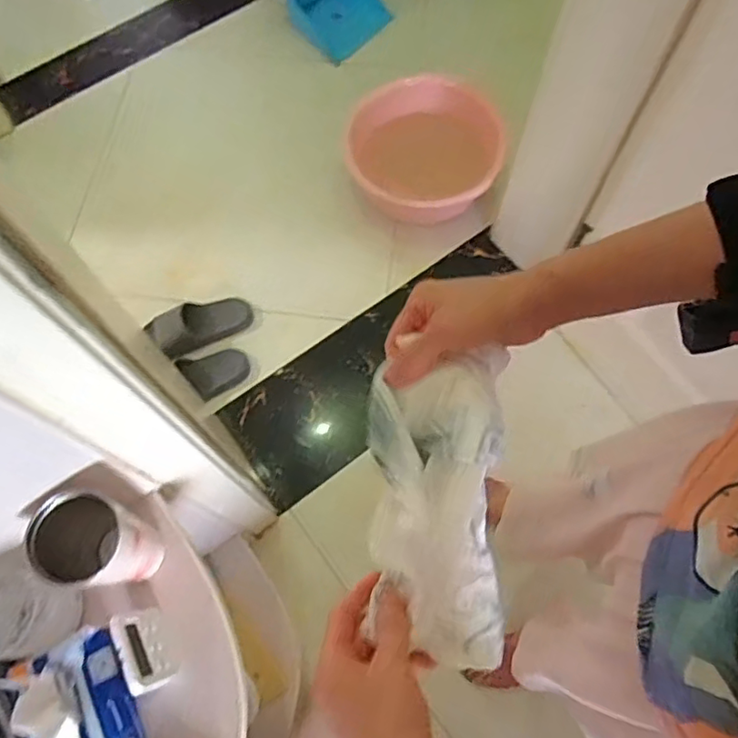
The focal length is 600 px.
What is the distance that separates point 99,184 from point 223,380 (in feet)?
1.967

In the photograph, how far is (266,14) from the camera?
1.671 meters

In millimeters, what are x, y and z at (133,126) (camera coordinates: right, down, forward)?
(-616, -632, 1575)

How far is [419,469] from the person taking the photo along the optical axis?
0.380m

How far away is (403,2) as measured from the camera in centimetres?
181.9

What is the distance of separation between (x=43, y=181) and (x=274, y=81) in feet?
2.408

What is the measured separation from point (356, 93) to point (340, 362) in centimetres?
93.8

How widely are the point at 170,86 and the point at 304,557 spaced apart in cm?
129.1

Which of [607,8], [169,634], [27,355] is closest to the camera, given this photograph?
[27,355]

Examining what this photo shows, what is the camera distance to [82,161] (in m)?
1.461

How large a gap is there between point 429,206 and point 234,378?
0.614m

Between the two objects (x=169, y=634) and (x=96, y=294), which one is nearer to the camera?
(x=169, y=634)

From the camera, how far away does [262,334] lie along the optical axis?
140.9 cm

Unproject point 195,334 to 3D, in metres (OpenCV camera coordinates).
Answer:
(-0.391, -0.077, 1.365)

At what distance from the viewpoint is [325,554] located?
3.990ft

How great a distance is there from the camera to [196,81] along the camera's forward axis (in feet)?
5.493

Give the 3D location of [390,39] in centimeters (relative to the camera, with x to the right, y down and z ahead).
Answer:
(6.7, -103.3, 189.2)

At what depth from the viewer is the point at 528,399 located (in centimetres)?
135.8

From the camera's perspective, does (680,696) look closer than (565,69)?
Yes

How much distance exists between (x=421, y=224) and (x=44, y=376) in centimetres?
117.1

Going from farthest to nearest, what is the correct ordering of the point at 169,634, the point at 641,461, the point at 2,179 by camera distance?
the point at 2,179 → the point at 169,634 → the point at 641,461

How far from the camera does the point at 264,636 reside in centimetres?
106.6

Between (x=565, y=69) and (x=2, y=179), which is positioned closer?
(x=565, y=69)
